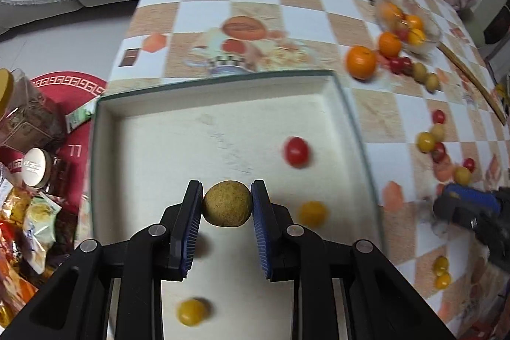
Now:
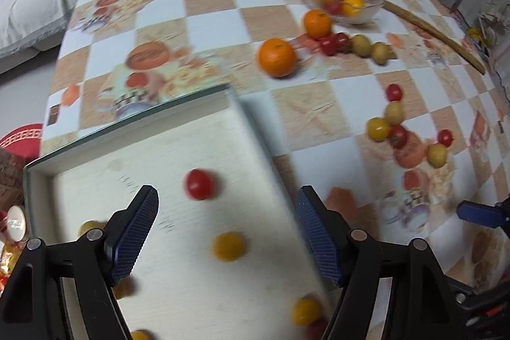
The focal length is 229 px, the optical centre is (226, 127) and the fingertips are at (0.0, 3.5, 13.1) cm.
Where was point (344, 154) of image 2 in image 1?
[399, 155]
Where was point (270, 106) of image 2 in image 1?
[352, 101]
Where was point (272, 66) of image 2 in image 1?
[358, 68]
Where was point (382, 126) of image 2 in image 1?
[429, 140]
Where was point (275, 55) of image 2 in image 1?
[362, 60]
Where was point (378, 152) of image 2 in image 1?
[422, 161]
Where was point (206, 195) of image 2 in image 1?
[300, 163]
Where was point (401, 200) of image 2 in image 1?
[433, 205]
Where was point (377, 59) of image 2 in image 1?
[429, 87]
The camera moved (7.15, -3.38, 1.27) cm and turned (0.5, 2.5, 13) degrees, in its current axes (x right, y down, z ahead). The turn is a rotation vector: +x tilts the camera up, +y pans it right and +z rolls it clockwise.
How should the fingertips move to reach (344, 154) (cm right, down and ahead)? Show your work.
In image 1: (399, 155)
Lens distortion: too large to triangulate
Estimated depth ≈ 18.6 cm
Right of the camera ≈ 10.6 cm
Down from the camera ≈ 2.4 cm
From the fingertips = (right, down, depth) - fingertips = (10.6, 2.4, 18.6) - (0.0, 3.5, 13.1) = (10.6, -1.1, 5.5) cm
Between the fingers? no
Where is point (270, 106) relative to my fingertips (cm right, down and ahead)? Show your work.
In image 1: (352, 101)
Lens distortion: too large to triangulate
Estimated depth ≈ 20.7 cm
Right of the camera = (x - centre x) · depth / focal length = (270 - 226) · 20.7 / 229 = 4.0 cm
Down from the camera = (y - centre y) · depth / focal length = (106 - 127) · 20.7 / 229 = -1.9 cm
From the fingertips = (right, down, depth) - fingertips = (4.0, -1.9, 20.7) - (0.0, 3.5, 13.1) = (4.0, -5.4, 7.6) cm
Between the fingers? no
